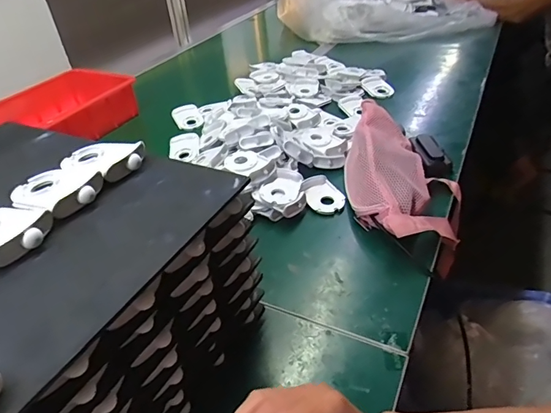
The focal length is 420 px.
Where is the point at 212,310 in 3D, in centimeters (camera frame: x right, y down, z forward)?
(-6.1, 10.0, 40.6)

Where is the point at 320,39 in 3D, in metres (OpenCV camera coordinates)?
(0.142, -0.520, 1.308)

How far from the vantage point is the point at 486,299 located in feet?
3.661

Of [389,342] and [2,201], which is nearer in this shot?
[2,201]

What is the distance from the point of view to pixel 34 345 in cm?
26.6

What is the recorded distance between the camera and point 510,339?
3.513 ft

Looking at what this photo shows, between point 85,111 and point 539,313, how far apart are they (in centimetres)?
117.1

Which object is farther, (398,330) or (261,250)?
(261,250)

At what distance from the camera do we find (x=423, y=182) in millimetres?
628

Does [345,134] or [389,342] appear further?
[345,134]

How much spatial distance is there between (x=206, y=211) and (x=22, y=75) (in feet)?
4.147

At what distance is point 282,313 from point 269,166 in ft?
0.822

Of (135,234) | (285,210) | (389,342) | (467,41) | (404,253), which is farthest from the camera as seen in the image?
(467,41)

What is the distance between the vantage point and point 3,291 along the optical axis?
0.996 ft

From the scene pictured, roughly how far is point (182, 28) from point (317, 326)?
47.01 inches

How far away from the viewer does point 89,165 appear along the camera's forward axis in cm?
41.2

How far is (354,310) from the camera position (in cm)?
50.3

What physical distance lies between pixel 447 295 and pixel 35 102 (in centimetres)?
115.1

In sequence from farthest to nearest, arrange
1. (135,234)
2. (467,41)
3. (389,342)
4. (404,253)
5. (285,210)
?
(467,41)
(285,210)
(404,253)
(389,342)
(135,234)

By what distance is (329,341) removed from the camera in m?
0.473

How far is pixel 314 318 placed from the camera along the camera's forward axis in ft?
1.645

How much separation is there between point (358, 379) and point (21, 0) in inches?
54.73

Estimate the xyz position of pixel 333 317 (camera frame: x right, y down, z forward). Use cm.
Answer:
(6.9, 13.2, 50.1)
